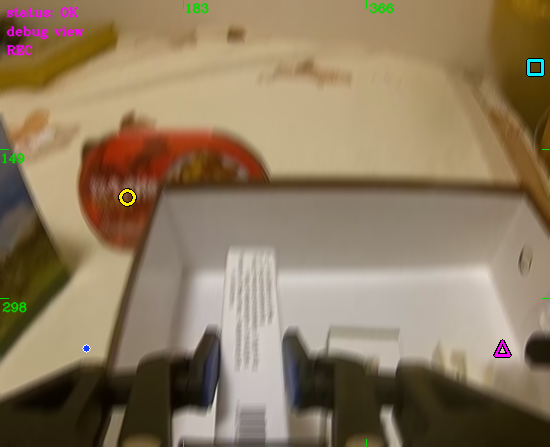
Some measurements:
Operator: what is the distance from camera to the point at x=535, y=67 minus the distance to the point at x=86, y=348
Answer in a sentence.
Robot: The point at x=535, y=67 sits deeper in the scene than the point at x=86, y=348, by 0.465 metres.
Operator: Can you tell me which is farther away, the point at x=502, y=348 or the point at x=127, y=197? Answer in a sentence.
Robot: Measured from the camera, the farther of the point at x=502, y=348 and the point at x=127, y=197 is the point at x=127, y=197.
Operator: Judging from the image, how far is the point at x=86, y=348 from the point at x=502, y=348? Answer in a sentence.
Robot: The real-world distance between the point at x=86, y=348 and the point at x=502, y=348 is approximately 0.406 metres.
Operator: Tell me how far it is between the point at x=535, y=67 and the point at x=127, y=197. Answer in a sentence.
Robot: From the point at x=535, y=67 to the point at x=127, y=197 it is 1.020 metres.
